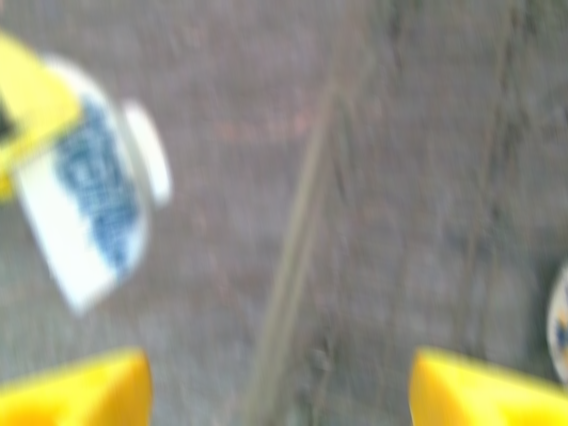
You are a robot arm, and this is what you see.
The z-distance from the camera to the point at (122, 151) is 6 inches.
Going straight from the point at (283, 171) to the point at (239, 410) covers 9 inches.
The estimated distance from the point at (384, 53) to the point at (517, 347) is 11 inches.
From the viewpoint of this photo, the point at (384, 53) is 16 inches away.
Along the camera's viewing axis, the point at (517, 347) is 13 inches out.
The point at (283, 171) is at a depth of 16 inches.
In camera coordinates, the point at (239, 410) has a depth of 14 inches.
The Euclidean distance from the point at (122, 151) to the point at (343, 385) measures 11 inches.
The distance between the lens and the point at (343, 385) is 13 inches.
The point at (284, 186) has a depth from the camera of 16 inches.
